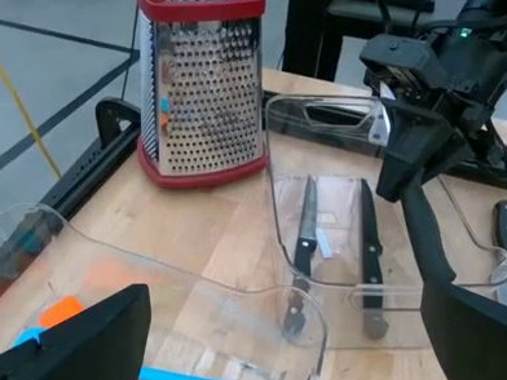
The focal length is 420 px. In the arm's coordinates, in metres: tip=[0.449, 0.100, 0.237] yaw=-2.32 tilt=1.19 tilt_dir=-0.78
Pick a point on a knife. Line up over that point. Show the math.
Knife: at (501, 237)
Spot straight below the gripper: below the picture
Gap right in the picture ≈ 0.279 m
Gap up in the picture ≈ 0.252 m
Picture right, in the arm's axes = (cos(yaw), sin(yaw)) = (cos(-2.32), sin(-2.32)) = (-0.681, -0.732)
Picture up, in the arm's axes = (-sin(yaw), cos(yaw)) = (0.732, -0.681)
Move = gap right × picture right + gap up × picture up = 0.279 × (-0.681, -0.732) + 0.252 × (0.732, -0.681) = (-0.006, -0.376) m
Goal = tip + move = (0.449, 0.100) + (-0.006, -0.376) = (0.443, -0.276) m
Distance to move = √((-0.006)² + (-0.376)²) = 0.376 m
Already lined up (within 0.02 m)? 0.376 ≥ 0.02, so no
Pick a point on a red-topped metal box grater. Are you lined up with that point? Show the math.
Red-topped metal box grater: at (202, 149)
Spot straight below the gripper: below the picture
Gap right in the picture ≈ -0.046 m
Gap up in the picture ≈ 0.331 m
Picture right, in the arm's axes = (cos(yaw), sin(yaw)) = (cos(-2.32), sin(-2.32)) = (-0.681, -0.732)
Picture up, in the arm's axes = (-sin(yaw), cos(yaw)) = (0.732, -0.681)
Move = gap right × picture right + gap up × picture up = -0.046 × (-0.681, -0.732) + 0.331 × (0.732, -0.681) = (0.274, -0.192) m
Goal = tip + move = (0.449, 0.100) + (0.274, -0.192) = (0.723, -0.092) m
Distance to move = √(0.274² + (-0.192)²) = 0.335 m
Lined up (within 0.02 m)? 0.335 ≥ 0.02, so no
